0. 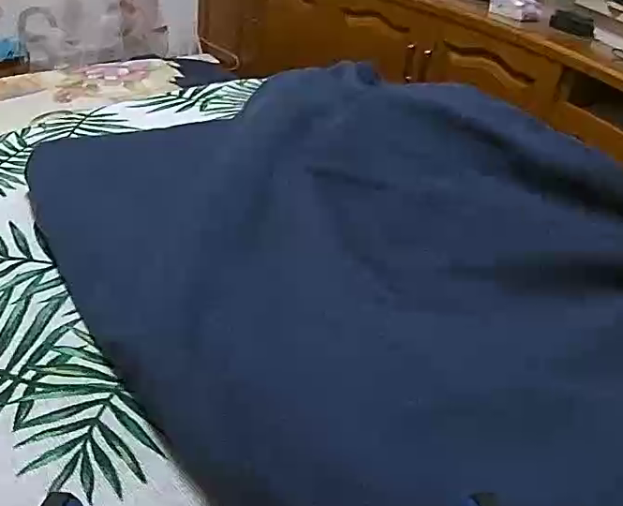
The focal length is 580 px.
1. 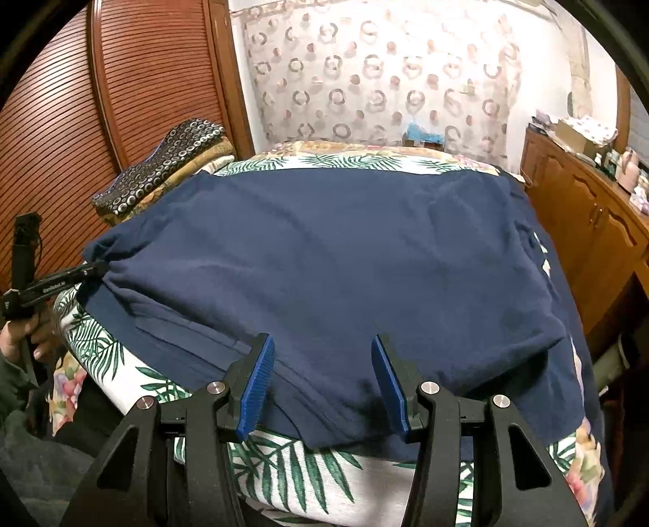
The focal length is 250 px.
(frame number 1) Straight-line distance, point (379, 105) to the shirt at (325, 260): 76.9 inches.
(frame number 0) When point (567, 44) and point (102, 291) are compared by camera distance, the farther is point (567, 44).
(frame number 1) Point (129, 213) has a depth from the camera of 12.9 inches.
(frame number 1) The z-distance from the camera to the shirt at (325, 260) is 7.9 inches.
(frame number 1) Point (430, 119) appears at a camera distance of 59.5 inches.
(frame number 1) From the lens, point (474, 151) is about 59.3 inches away.
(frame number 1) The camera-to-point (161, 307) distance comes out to 7.1 inches.
